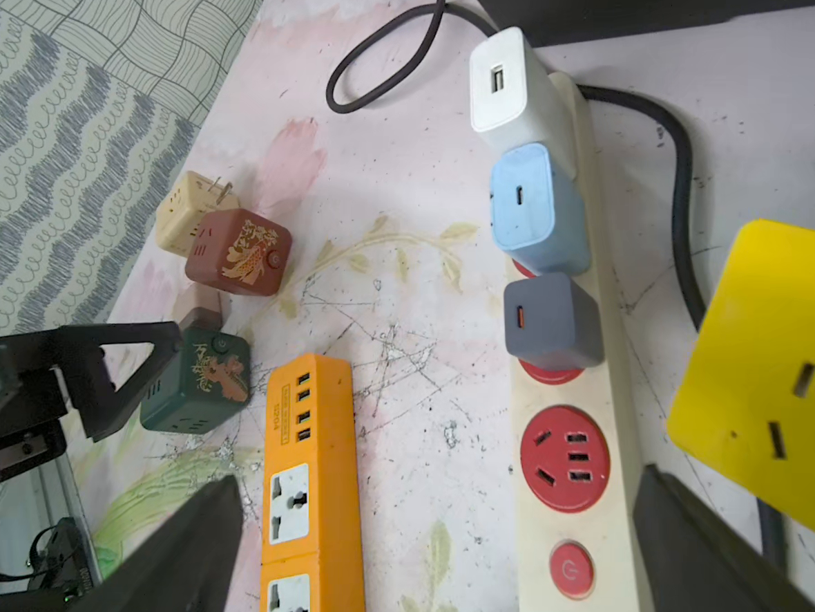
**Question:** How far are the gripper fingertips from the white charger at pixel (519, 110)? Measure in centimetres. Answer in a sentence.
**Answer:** Right now, the white charger at pixel (519, 110) is 13.6 cm from the gripper tips.

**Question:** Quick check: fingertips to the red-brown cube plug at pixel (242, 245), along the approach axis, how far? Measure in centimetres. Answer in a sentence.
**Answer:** The axial distance from the jaws to the red-brown cube plug at pixel (242, 245) is 26.4 cm.

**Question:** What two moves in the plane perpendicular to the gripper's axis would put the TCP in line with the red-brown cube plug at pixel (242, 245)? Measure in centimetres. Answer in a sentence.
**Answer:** The in-plane displacement from the gripper axis to the red-brown cube plug at pixel (242, 245) amounts to 15.3 cm left and 8.1 cm down.

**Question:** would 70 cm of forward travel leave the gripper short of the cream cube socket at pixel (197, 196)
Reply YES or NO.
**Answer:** NO

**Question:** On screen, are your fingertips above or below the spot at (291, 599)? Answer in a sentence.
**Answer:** The fingertips appear above the spot at (291, 599) in the picture.

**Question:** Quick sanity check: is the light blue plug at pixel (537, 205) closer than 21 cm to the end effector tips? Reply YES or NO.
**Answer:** YES

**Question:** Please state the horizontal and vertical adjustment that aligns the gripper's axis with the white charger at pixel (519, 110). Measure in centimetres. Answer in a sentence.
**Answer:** To line the gripper up with the white charger at pixel (519, 110) in its own frame, it should move 3.3 cm right and 4.8 cm up.

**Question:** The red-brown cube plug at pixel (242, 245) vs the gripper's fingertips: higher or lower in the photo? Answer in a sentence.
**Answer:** The red-brown cube plug at pixel (242, 245) is higher in the photo.

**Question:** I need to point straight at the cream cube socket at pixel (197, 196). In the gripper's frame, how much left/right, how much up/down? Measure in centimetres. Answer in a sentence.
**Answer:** To center the cream cube socket at pixel (197, 196) on the tool axis, the gripper moves 22.6 cm left and 7.5 cm down.

